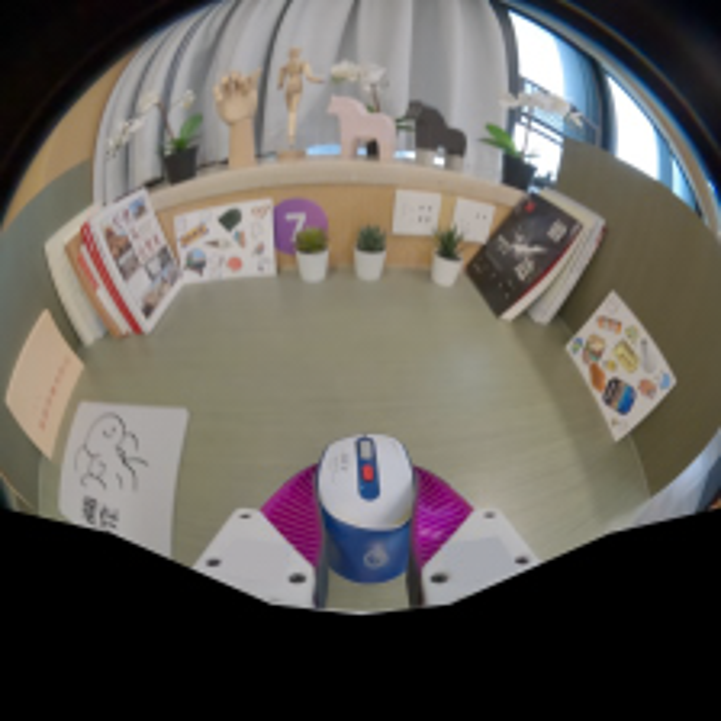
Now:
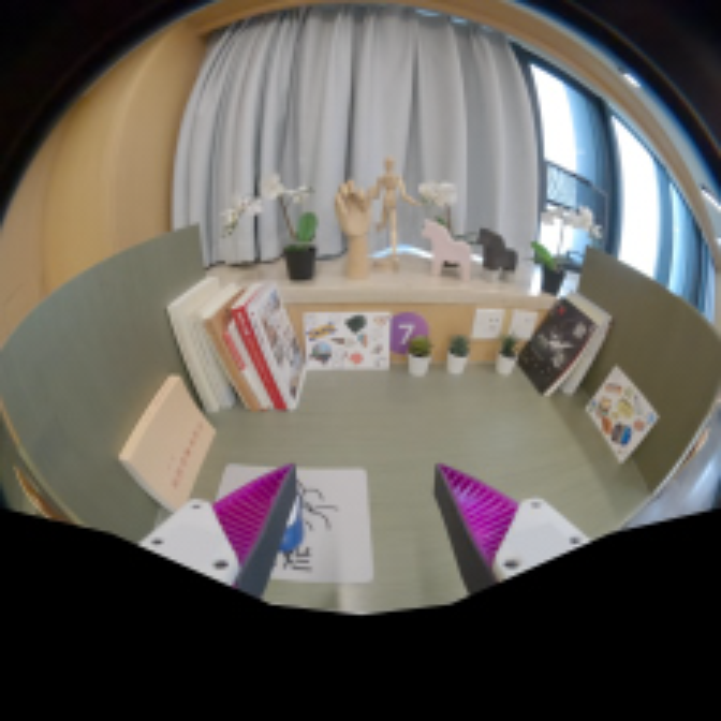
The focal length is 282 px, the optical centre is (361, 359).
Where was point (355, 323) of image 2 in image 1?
[230, 219]
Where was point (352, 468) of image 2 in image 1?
[174, 407]
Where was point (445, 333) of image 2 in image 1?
[352, 225]
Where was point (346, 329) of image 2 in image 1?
[219, 229]
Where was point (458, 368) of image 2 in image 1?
[372, 272]
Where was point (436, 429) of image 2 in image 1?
[307, 354]
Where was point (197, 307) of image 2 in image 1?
[64, 234]
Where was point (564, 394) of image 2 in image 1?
[534, 322]
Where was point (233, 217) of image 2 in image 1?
[114, 140]
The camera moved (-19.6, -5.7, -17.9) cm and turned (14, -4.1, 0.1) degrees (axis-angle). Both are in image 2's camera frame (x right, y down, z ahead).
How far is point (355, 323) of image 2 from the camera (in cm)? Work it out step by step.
Same point in image 1: (230, 219)
Lens distortion: too large to triangulate
Depth by eye ≈ 68.0 cm
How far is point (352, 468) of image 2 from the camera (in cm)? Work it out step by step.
Same point in image 1: (174, 407)
Lens distortion: too large to triangulate
Depth by eye ≈ 46.7 cm
